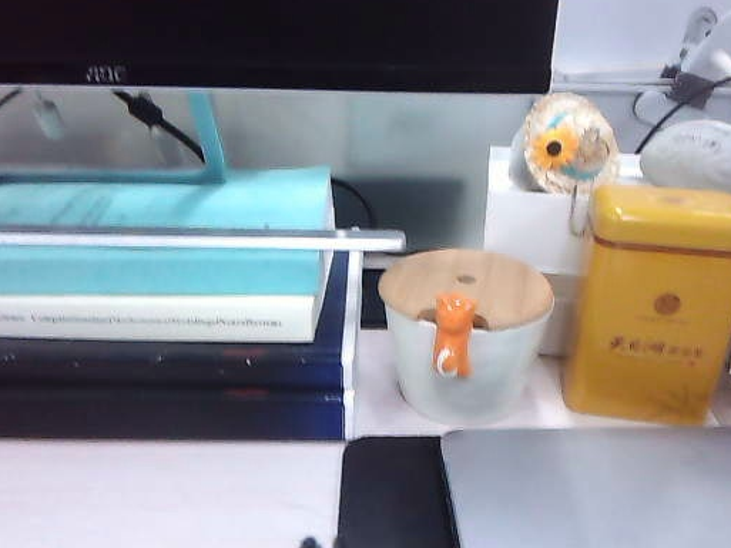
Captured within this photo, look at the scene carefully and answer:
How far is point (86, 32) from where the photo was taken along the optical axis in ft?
1.258

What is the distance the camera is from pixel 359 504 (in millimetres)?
324

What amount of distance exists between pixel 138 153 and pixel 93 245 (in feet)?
0.565

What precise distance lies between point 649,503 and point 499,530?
0.248 feet

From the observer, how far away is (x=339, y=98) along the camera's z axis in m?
0.574

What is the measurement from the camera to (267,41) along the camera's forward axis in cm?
38.7

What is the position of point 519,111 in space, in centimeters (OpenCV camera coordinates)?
(13.7, -14.4, 57.8)

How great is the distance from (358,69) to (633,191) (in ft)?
0.583

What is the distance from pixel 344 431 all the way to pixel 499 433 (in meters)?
0.088

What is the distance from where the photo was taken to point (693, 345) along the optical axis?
1.193 feet

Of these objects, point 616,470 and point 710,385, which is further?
point 710,385

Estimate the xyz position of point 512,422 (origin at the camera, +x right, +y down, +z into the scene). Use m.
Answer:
(0.090, 0.090, 0.389)

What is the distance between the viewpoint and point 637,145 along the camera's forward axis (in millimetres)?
594

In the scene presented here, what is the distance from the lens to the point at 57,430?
1.211 ft

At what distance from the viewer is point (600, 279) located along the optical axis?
363 mm

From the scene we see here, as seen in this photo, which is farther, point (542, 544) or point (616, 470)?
point (616, 470)

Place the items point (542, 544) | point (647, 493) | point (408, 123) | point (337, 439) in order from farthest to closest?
point (408, 123) > point (337, 439) > point (647, 493) > point (542, 544)

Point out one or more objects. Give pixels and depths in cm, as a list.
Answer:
- white cup [465, 336]: 33.5 cm
- black mat [391, 528]: 30.8 cm
